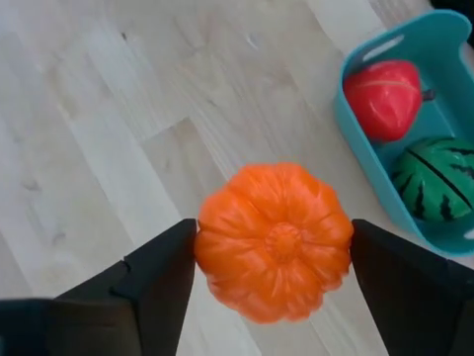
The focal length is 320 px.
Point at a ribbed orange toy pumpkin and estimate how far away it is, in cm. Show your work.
Pixel: (273, 240)
Edges: (217, 298), (329, 186)
Size in pixels = sqrt((329 - 217)^2 + (298 - 186)^2) = 158 px
Physical size ≈ 5.0 cm
Distance = focal length * physical size / size in pixels = 320 * 5.0 / 158 = 10.1 cm
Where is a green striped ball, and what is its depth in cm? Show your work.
Pixel: (439, 177)
Edges: (421, 140), (462, 214)
Size in pixels = sqrt((462 - 421)^2 + (214 - 140)^2) = 85 px
Physical size ≈ 5.7 cm
Distance = focal length * physical size / size in pixels = 320 * 5.7 / 85 = 21.5 cm
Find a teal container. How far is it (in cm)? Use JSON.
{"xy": [427, 41], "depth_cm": 23.2}
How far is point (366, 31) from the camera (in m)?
0.28
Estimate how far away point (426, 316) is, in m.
0.07
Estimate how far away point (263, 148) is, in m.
0.27
